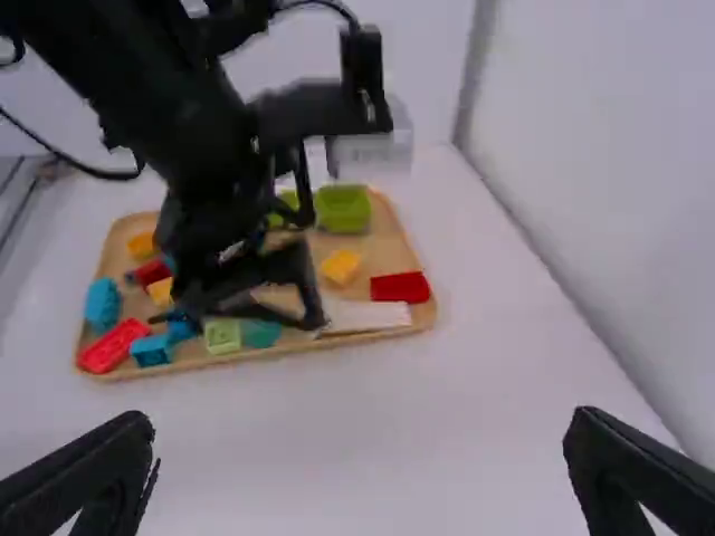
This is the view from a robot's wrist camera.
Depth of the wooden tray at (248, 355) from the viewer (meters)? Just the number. 0.441
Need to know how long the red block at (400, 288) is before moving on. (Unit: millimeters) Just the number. 69
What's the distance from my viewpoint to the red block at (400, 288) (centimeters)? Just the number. 49.9
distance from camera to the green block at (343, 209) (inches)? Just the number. 23.8
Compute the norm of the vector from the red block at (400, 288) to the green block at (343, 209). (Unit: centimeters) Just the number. 16.4
